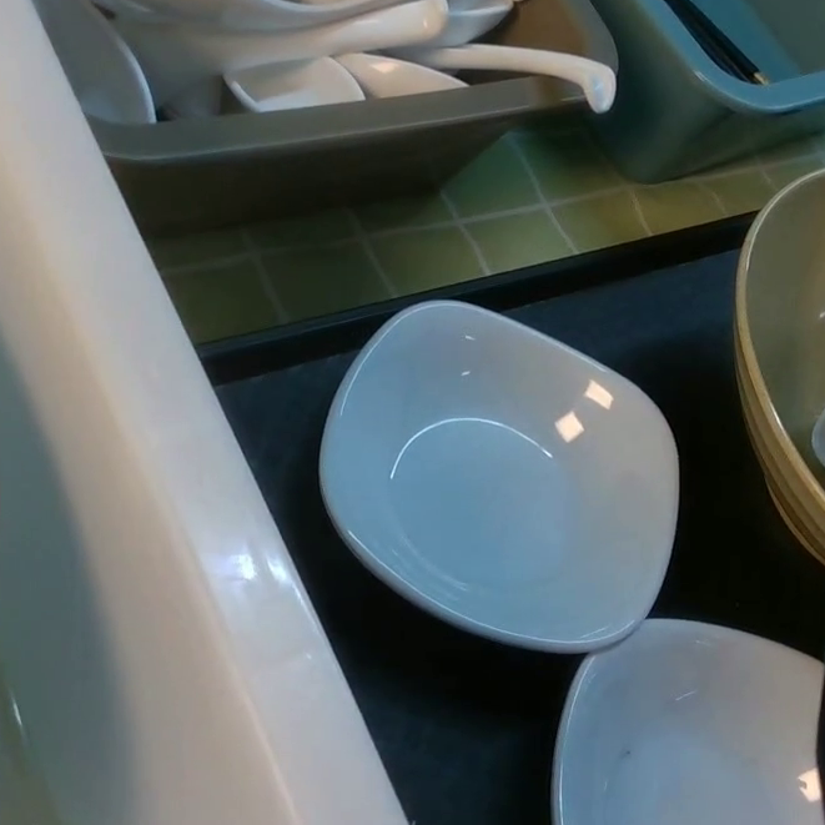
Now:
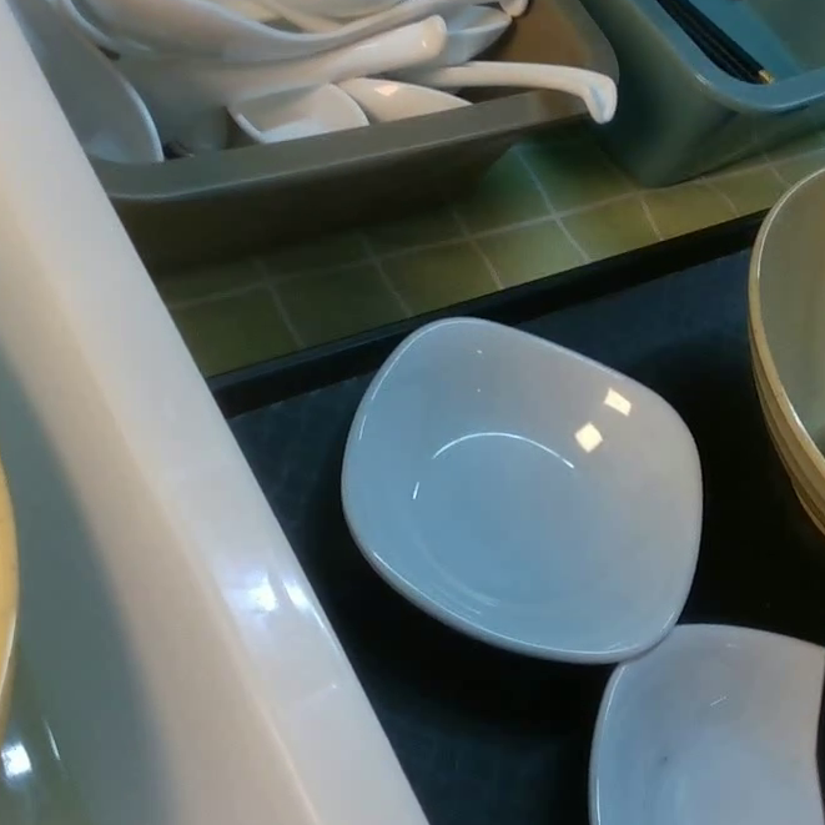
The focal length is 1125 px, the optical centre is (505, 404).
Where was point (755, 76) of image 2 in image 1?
[751, 77]
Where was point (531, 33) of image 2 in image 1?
[532, 18]
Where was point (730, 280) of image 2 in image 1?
[716, 280]
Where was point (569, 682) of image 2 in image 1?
[538, 669]
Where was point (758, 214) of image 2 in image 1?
[746, 215]
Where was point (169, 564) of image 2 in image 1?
[147, 528]
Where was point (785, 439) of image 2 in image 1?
[764, 439]
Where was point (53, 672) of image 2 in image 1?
[19, 633]
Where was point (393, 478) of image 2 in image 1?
[372, 458]
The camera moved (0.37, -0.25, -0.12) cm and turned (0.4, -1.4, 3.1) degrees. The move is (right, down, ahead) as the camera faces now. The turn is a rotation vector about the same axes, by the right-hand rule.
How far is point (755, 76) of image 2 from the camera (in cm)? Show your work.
Match in image 1: (751, 77)
Lens distortion: small
With the camera's turn undone = (751, 77) rotated by (-0.4, 1.4, -3.1) degrees = (761, 70)
Shift in x = 761 - 755 = 6 px, too small to triangulate
Estimated depth: about 61.6 cm
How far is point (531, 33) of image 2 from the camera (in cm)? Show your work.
Match in image 1: (532, 18)
Lens distortion: small
With the camera's turn undone = (532, 18) rotated by (-0.4, 1.4, -3.1) degrees = (539, 25)
Shift in x = 539 - 531 = 8 px, too small to triangulate
Estimated depth: about 46.5 cm
